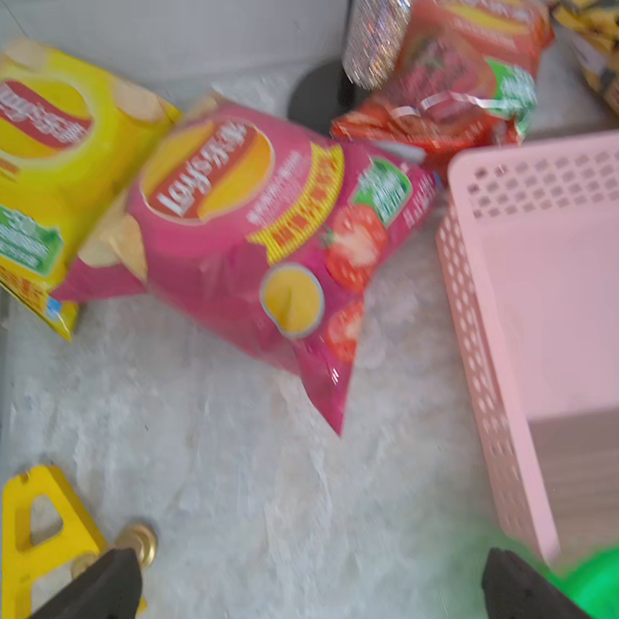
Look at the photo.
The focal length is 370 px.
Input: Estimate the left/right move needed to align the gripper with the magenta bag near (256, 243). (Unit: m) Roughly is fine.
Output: Left by 0.03 m.
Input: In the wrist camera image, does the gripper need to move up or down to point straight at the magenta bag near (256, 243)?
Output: Up.
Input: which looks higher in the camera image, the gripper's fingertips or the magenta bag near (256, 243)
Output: The magenta bag near (256, 243).
